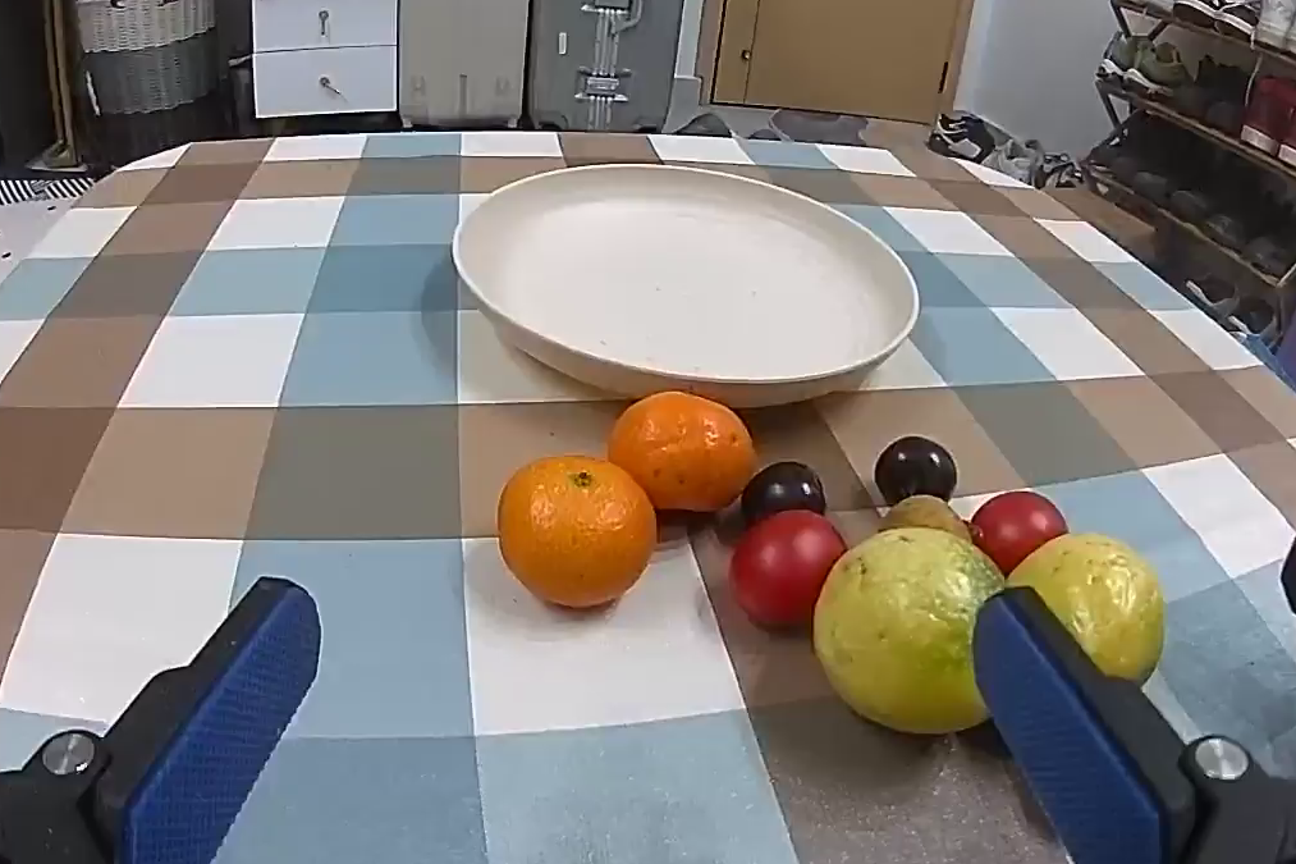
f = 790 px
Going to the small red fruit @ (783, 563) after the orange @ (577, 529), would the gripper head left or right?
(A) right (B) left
A
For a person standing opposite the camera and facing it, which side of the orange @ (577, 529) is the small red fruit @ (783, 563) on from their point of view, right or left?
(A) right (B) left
B
